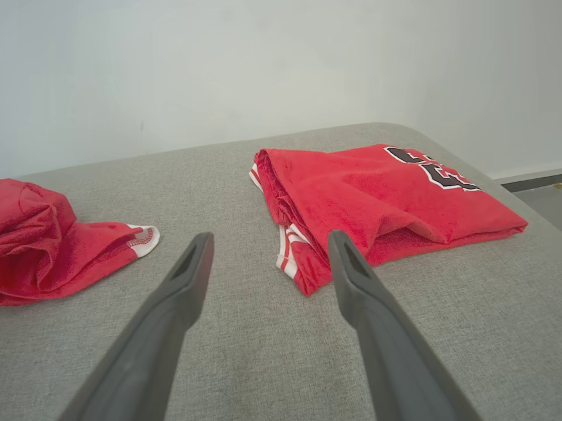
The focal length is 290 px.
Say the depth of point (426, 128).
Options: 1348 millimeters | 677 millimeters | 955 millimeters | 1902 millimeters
677 millimeters

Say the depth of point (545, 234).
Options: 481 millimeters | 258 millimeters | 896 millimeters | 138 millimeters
258 millimeters

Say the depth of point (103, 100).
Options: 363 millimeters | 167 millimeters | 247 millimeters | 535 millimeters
535 millimeters

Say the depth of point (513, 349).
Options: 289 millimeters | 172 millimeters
172 millimeters

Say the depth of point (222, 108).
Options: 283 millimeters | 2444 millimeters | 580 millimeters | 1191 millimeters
580 millimeters

